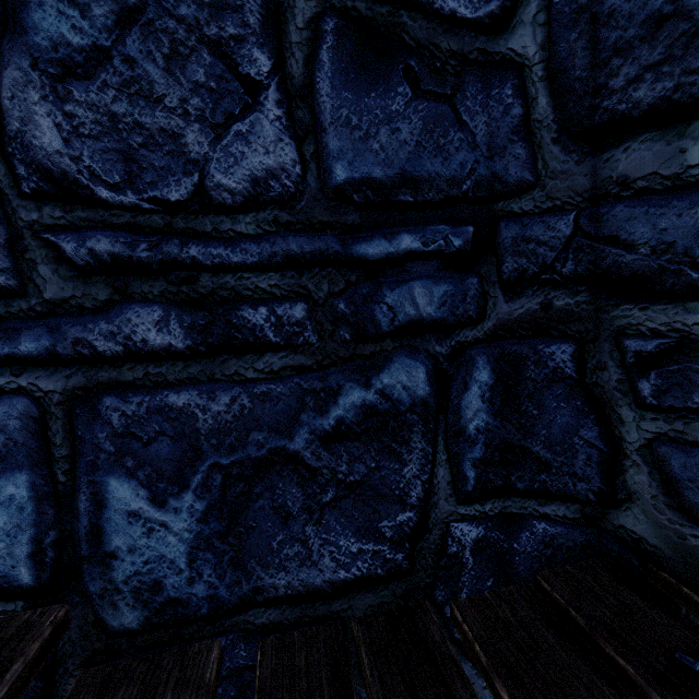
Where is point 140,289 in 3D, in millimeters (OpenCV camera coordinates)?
(-601, -171, 1004)

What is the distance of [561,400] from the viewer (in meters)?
1.21

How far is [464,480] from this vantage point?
1.25m

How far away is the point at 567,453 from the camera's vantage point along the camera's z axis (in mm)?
1225

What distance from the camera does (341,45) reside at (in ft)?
3.42

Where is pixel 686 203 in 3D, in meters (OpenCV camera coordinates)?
(0.91, -0.39, 0.94)

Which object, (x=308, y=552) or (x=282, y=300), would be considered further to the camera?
(x=308, y=552)

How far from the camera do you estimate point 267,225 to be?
3.45ft

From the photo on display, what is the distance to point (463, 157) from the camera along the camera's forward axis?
1.14 m

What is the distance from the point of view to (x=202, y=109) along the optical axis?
0.99 m

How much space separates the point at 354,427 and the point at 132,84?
1.17m

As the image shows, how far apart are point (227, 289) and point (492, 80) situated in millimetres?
1080

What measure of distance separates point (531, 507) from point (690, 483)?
0.46m

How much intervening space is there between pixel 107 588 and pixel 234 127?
1428 millimetres

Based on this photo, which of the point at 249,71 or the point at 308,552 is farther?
the point at 308,552

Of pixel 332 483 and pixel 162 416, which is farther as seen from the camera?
pixel 332 483

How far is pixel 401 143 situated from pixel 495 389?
2.88ft

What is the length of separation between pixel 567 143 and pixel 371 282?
0.76 m

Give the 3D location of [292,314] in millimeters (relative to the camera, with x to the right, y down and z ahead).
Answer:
(-178, -110, 1088)

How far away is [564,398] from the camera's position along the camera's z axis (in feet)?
3.95

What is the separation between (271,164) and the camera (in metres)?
1.04
